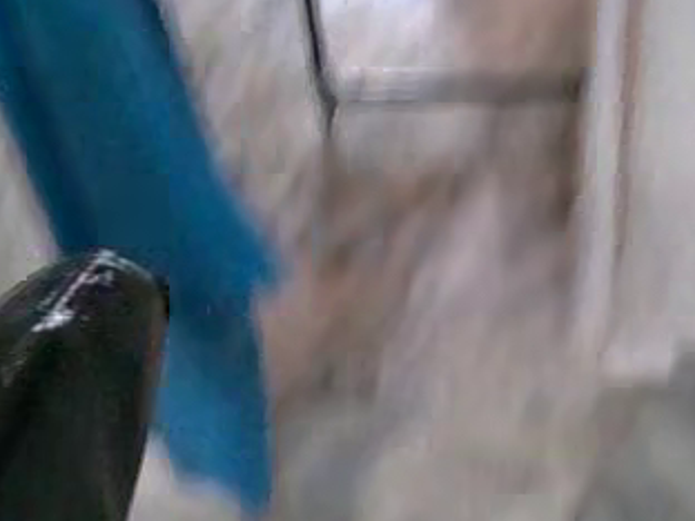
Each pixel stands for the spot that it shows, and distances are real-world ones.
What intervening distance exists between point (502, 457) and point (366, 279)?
24.7 centimetres

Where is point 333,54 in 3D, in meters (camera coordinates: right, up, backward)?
(-0.017, 0.273, -1.214)

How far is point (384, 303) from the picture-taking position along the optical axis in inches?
36.39

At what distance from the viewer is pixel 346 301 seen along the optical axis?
36.87 inches

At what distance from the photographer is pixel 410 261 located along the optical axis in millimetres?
948

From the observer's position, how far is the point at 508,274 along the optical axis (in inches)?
35.76

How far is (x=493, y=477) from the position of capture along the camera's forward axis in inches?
31.03

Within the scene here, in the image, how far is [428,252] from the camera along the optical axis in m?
0.951

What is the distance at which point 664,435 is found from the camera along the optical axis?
2.530 ft

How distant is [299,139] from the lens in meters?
1.114

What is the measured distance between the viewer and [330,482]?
0.824m

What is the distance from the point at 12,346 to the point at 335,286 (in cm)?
87.6

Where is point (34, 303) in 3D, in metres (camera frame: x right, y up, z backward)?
(-0.028, -0.004, -0.087)

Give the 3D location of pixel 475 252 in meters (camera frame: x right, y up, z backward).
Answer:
(0.134, 0.008, -0.936)

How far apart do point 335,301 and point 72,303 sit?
856 mm
